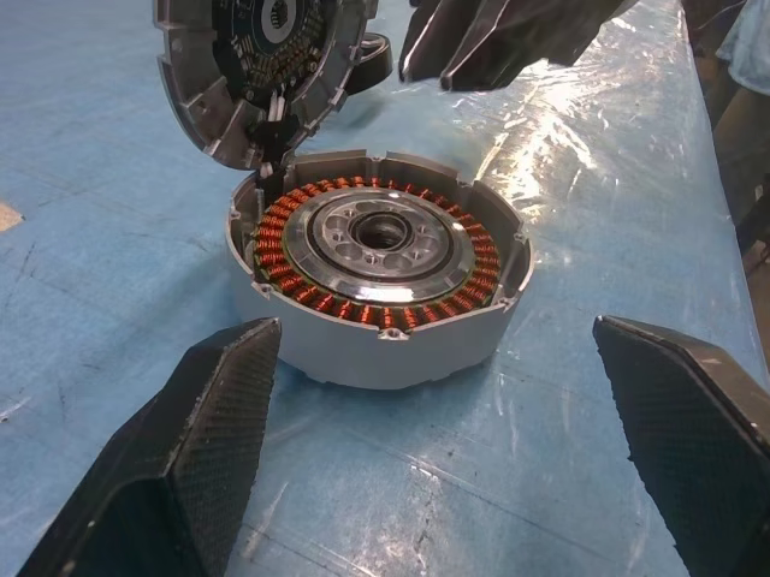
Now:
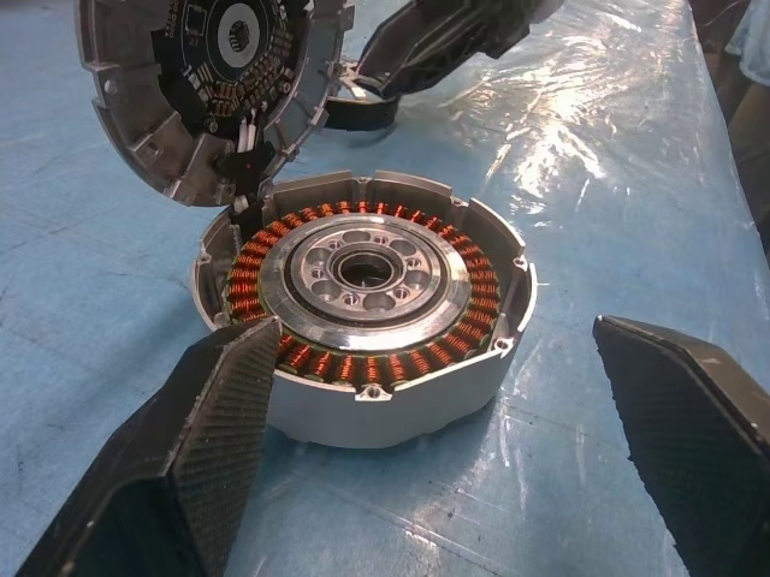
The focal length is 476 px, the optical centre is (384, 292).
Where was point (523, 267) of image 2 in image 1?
[522, 241]
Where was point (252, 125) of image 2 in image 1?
[281, 98]
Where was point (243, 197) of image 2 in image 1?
[269, 164]
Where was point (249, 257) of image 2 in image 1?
[273, 219]
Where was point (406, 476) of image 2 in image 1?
[411, 420]
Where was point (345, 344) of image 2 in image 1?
[365, 295]
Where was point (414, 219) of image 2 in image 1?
[423, 195]
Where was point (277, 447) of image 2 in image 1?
[295, 392]
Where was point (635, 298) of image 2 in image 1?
[619, 278]
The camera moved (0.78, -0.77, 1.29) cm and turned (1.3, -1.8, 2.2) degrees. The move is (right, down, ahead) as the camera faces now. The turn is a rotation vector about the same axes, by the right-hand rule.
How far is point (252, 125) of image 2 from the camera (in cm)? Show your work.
Match in image 1: (281, 98)
Lens distortion: small
Without the rotation = (281, 98) rotated by (-1.3, 1.8, -2.2) degrees = (290, 115)
Parallax in x = 290 - 252 = 38 px
Pixels from centre = 290 - 384 = -94 px
Depth = (focal length · move right - pixels from centre · move ahead) / parallax = (476 · 0.78 - (-94) · 1.29) / 38 = (371.28 - (-121.26)) / 38 = 492.54 / 38 = 13.0 cm
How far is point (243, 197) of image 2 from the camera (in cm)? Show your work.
Match in image 1: (269, 164)
Lens distortion: small
Without the rotation = (269, 164) rotated by (-1.3, 1.8, -2.2) degrees = (281, 181)
Parallax in x = 281 - 243 = 38 px
Pixels from centre = 281 - 384 = -103 px
Depth = (focal length · move right - pixels from centre · move ahead) / parallax = (476 · 0.78 - (-103) · 1.29) / 38 = (371.28 - (-132.87)) / 38 = 504.15 / 38 = 13.3 cm
